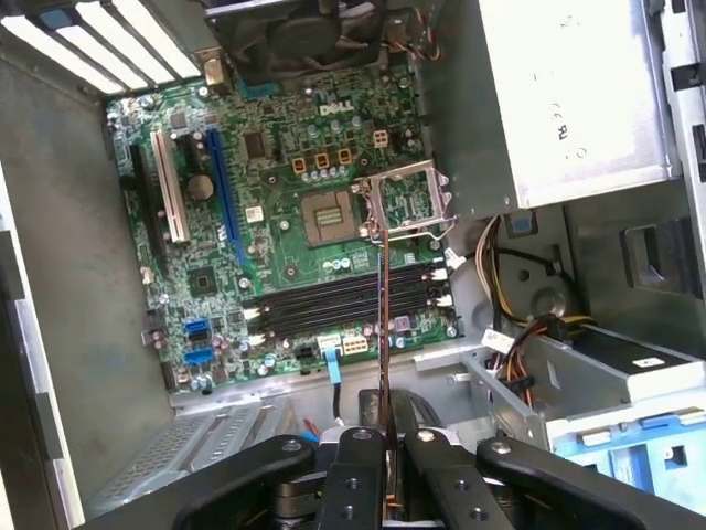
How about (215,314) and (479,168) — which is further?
(215,314)

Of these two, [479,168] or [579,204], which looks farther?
[579,204]

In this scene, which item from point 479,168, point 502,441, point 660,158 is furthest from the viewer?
point 479,168

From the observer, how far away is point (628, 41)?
0.209 m

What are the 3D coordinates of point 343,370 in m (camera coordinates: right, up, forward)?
(-0.009, -0.085, 0.369)

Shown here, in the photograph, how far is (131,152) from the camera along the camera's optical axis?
13.36 inches

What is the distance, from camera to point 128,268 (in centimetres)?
34.0

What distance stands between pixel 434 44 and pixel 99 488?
34.5 cm

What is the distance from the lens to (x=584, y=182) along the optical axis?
8.32 inches

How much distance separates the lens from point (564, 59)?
8.20 inches

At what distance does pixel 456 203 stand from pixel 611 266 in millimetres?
120

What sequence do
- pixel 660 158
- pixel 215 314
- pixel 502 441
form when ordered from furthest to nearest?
pixel 215 314
pixel 660 158
pixel 502 441

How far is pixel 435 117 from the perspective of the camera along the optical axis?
33.2 cm

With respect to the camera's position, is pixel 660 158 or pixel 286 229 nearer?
pixel 660 158

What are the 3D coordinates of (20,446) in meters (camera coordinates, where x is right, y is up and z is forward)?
(-0.153, -0.081, 0.198)

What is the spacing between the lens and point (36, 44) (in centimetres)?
26.0

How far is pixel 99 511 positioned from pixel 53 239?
0.518 feet

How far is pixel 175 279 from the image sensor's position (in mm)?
352

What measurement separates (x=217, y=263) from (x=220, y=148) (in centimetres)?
9.1

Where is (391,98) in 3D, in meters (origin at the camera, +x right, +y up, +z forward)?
(0.030, 0.136, 0.347)

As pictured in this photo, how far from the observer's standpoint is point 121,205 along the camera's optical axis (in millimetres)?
348

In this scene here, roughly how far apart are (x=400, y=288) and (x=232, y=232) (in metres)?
0.142

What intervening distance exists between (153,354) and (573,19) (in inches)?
14.02
